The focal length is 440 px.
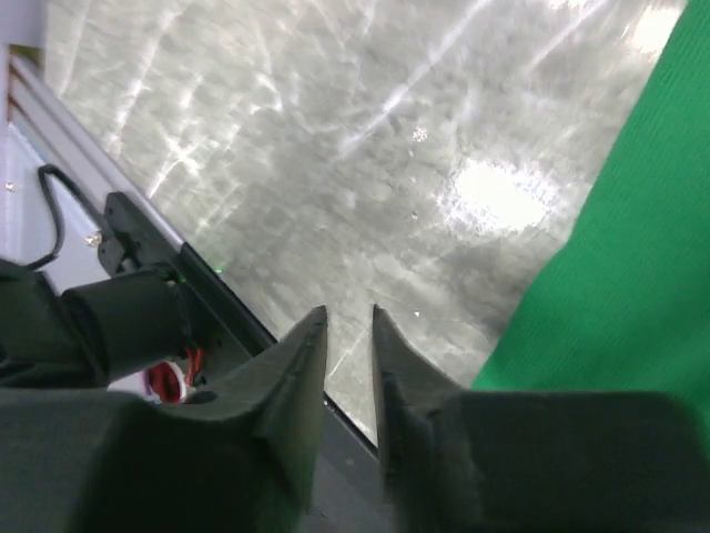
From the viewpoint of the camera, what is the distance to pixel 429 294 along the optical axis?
0.194 meters

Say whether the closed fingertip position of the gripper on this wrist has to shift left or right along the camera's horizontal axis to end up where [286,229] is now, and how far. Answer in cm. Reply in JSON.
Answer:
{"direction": "left", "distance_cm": 3.7}

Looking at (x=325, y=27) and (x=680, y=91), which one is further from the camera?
(x=325, y=27)

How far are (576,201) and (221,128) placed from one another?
19.3 centimetres

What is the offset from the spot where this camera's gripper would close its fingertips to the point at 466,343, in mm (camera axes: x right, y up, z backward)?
(50, -16, -39)

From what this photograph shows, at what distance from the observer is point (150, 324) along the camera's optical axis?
267 mm

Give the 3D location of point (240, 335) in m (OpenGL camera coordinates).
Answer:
(-0.077, -0.045, -0.272)

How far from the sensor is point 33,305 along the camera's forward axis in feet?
0.724

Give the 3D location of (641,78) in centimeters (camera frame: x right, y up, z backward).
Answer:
(8.6, 5.7, -13.3)

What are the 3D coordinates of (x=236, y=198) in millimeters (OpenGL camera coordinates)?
(-75, 39, -255)

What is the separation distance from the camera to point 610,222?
0.145 metres

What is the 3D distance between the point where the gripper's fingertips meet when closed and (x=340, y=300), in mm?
77

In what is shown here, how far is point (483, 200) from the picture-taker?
0.560ft

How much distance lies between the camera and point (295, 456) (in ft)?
0.217

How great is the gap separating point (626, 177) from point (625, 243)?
0.072 feet

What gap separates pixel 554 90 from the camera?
14.8cm

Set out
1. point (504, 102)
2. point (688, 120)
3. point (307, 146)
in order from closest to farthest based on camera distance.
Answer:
point (688, 120) → point (504, 102) → point (307, 146)

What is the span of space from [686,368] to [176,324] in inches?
10.49

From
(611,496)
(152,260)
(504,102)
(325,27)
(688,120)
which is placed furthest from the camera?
(152,260)

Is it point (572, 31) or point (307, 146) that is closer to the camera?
point (572, 31)

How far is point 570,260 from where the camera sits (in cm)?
15.6

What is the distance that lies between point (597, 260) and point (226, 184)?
20.0 cm

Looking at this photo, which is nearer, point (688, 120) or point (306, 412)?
point (306, 412)

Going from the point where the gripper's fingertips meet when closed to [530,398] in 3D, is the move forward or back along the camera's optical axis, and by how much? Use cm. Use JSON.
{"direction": "back", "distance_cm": 11.5}

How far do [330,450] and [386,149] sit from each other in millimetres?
172

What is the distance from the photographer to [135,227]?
30.9 centimetres
